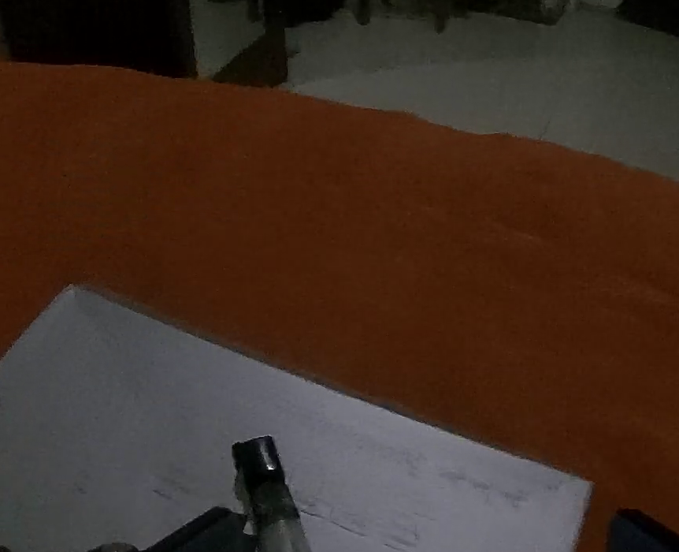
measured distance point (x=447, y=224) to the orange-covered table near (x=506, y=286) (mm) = 74
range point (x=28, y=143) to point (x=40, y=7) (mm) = 1105
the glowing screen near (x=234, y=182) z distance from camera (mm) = No glowing screen in this image.
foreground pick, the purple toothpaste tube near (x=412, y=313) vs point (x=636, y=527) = Can't see any purple toothpaste tube.
